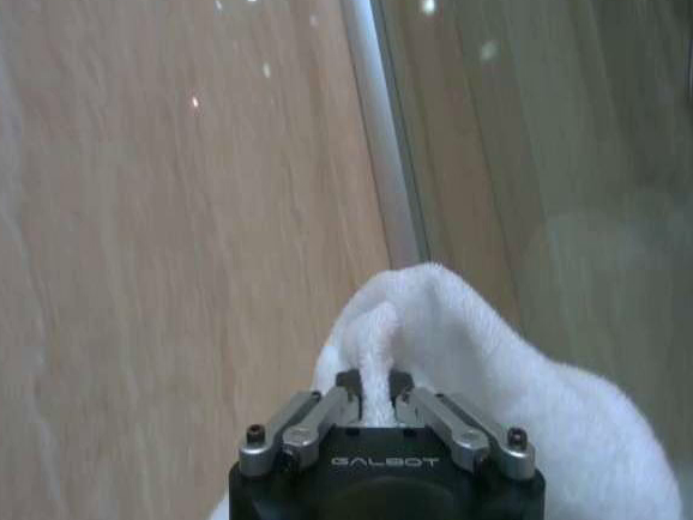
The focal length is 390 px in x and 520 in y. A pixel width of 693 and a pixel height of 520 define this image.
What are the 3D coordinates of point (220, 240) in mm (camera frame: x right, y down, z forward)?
(-106, -12, 328)

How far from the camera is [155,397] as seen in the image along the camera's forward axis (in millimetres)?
272

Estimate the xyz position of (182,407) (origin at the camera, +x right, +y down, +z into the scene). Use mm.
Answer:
(-119, 80, 284)

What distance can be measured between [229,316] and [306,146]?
16.9 centimetres

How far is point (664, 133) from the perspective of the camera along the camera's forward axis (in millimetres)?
908

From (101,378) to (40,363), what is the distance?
0.03 m

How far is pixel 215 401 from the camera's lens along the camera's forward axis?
0.30 m

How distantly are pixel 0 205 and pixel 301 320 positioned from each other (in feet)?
0.75

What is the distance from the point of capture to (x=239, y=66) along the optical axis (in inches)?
14.65

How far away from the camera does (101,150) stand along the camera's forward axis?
271 millimetres

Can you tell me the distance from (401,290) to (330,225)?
0.21m

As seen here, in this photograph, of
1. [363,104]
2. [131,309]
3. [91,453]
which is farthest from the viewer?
[363,104]

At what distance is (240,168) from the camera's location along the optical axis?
0.35 metres

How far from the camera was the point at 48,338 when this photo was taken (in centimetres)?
23.4

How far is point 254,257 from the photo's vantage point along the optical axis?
1.150 feet

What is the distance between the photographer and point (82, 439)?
0.783 feet

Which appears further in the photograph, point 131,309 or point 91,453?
point 131,309

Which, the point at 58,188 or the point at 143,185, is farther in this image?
the point at 143,185

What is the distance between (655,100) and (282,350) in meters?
1.03

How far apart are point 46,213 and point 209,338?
122mm

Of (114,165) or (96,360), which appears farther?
(114,165)

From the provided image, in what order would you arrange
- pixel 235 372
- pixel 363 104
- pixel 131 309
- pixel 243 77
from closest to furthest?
pixel 131 309 < pixel 235 372 < pixel 243 77 < pixel 363 104

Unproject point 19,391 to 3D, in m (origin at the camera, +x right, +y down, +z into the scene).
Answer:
(-0.184, 0.055, 0.221)
